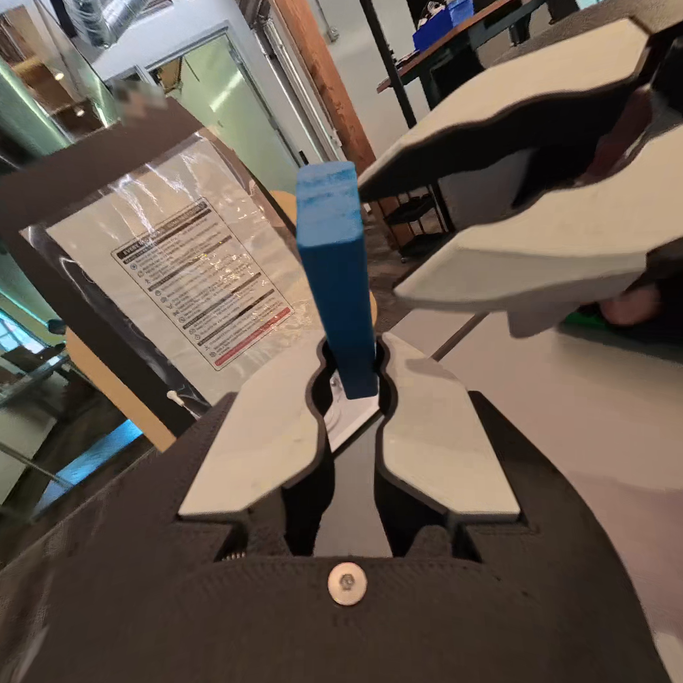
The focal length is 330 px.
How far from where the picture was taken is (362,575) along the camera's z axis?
49 millimetres

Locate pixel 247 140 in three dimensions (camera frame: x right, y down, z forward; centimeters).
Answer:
(-117.2, -253.0, 433.1)

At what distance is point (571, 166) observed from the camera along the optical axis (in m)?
0.115

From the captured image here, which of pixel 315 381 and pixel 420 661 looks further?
pixel 315 381

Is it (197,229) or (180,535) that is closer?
(180,535)

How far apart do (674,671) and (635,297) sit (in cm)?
26.9

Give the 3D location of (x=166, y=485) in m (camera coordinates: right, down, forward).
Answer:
(-0.036, 0.030, 0.068)

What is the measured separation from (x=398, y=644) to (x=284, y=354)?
0.271 ft

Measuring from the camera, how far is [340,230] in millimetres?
72

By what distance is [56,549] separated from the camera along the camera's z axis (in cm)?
222.3

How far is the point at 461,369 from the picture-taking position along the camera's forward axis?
0.490 m

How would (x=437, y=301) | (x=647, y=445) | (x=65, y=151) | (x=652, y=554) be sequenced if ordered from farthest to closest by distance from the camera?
(x=65, y=151) → (x=647, y=445) → (x=652, y=554) → (x=437, y=301)

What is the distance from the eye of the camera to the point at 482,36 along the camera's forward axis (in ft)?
6.290

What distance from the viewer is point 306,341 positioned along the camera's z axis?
0.393 feet

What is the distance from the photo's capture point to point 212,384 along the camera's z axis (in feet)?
1.361

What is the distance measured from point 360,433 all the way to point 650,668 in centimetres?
46.5

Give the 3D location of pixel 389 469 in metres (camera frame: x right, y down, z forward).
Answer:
(0.011, 0.028, 0.070)

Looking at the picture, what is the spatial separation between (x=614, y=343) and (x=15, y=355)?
6748mm

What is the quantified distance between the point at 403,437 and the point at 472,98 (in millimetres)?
104

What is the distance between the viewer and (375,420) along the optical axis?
0.500 metres

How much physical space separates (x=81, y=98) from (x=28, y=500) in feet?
12.310

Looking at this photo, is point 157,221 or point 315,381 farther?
point 157,221

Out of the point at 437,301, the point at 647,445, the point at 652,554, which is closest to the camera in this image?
the point at 437,301
